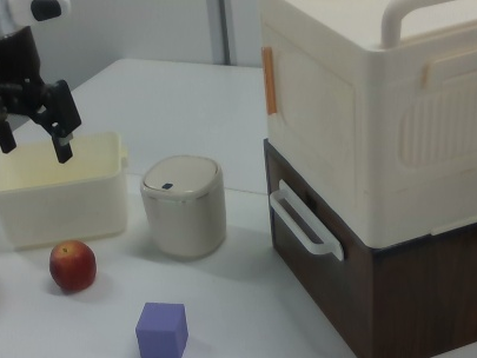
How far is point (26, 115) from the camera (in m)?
0.86
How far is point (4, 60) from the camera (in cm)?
79.5
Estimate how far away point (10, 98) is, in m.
0.85
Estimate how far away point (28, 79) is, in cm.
81.9
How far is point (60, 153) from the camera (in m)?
0.87
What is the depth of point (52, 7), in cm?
78.4
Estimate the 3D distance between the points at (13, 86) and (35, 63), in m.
0.04
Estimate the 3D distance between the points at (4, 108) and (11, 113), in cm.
1.1
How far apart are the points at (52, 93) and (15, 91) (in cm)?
5.6
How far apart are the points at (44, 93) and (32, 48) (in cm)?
5.1
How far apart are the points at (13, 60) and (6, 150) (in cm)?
15.4
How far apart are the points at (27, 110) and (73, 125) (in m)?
0.06
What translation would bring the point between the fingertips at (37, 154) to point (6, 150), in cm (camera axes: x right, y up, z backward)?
-4.2, 0.7, -1.1
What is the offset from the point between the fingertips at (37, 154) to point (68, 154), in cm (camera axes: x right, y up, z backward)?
4.7, -0.3, 3.4
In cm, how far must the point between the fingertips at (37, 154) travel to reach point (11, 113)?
6.5
